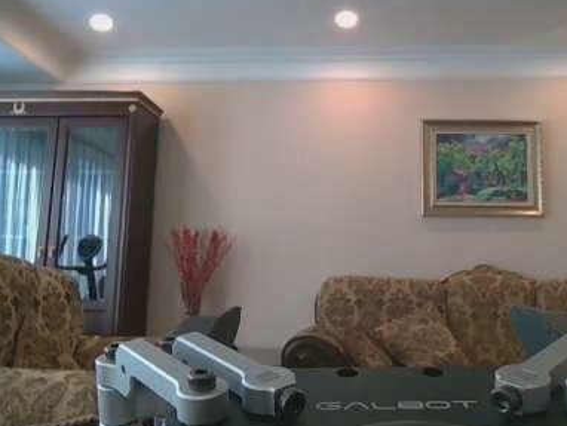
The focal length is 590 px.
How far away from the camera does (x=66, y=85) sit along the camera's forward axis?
425.1 centimetres

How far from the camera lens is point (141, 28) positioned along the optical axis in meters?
3.803

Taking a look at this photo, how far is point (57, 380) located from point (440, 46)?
3209 mm

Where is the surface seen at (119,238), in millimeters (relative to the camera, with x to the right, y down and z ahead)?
(-967, 146, 3613)

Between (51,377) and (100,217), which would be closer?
(51,377)

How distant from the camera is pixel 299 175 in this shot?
153.67 inches

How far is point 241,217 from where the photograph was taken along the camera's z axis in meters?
3.924

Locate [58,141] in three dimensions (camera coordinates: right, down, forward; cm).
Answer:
(-136.7, -44.1, 371.7)

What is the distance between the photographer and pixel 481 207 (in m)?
3.695

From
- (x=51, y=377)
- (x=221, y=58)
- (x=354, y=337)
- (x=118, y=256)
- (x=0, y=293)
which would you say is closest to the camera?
(x=51, y=377)

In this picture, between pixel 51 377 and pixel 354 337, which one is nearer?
pixel 51 377

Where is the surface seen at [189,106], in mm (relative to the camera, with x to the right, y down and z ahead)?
(-642, -738, 4085)

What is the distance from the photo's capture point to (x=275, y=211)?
3.894 m

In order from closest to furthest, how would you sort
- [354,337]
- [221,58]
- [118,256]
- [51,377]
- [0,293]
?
[51,377]
[0,293]
[354,337]
[118,256]
[221,58]

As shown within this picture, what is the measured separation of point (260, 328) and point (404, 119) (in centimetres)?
166.3

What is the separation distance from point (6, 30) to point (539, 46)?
11.006ft

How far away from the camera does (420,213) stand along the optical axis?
12.302ft

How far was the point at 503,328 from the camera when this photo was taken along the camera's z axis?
10.193 ft

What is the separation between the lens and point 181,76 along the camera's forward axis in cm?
412.0

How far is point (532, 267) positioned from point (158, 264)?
7.942 ft

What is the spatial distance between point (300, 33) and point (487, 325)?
2.151m

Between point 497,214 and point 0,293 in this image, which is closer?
point 0,293

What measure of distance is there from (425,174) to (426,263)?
0.582 metres
